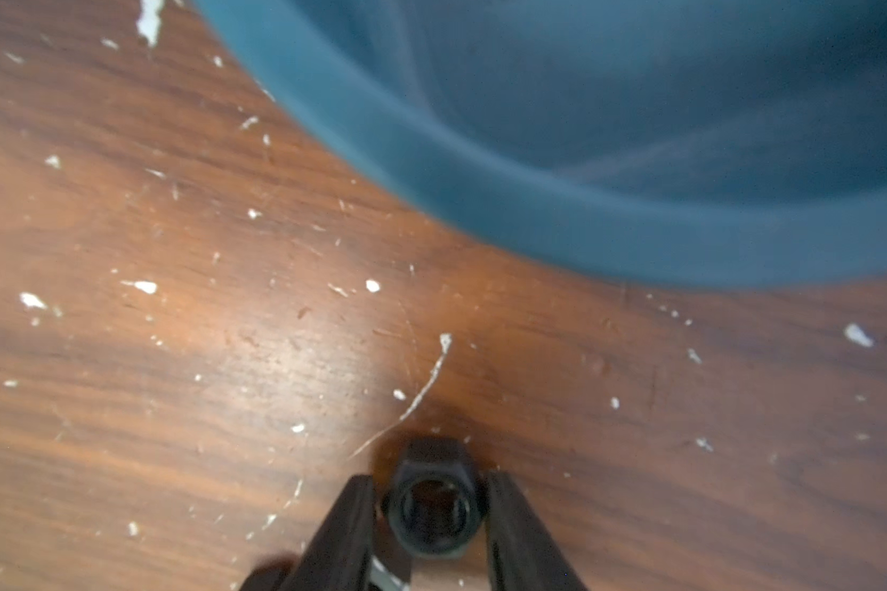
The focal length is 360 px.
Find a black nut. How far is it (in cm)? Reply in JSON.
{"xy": [435, 493], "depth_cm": 9.6}
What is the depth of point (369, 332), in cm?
9.9
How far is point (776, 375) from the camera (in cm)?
9.2
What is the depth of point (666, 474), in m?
0.10
